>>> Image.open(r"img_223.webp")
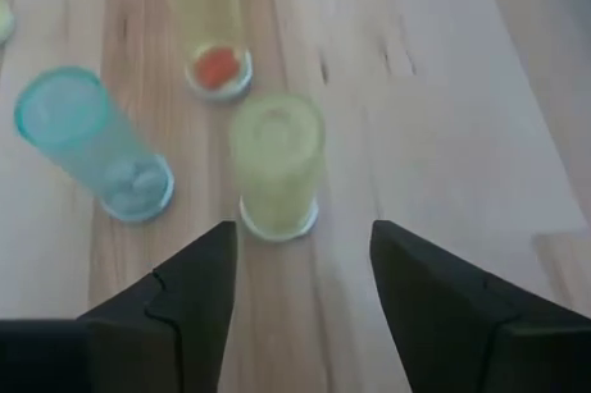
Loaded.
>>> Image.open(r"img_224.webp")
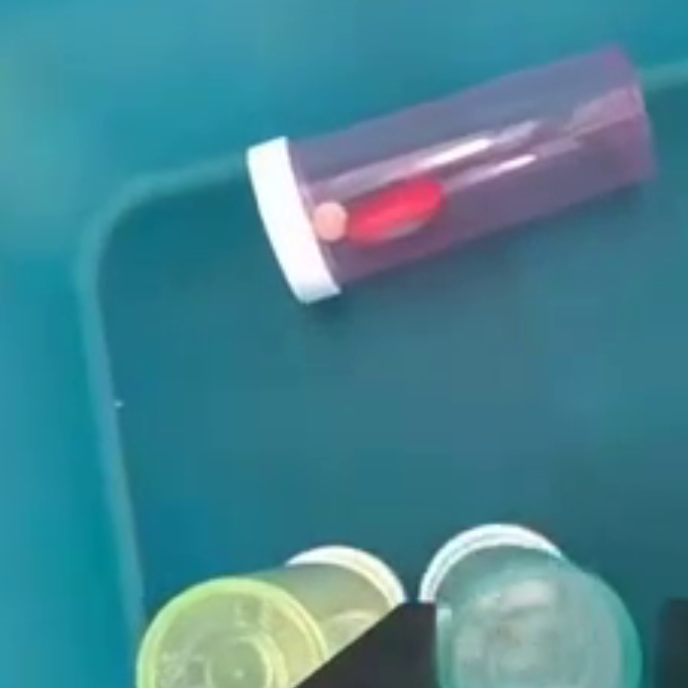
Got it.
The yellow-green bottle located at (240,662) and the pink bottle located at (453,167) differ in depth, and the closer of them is the yellow-green bottle.
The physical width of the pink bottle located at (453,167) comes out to 2.3 centimetres.
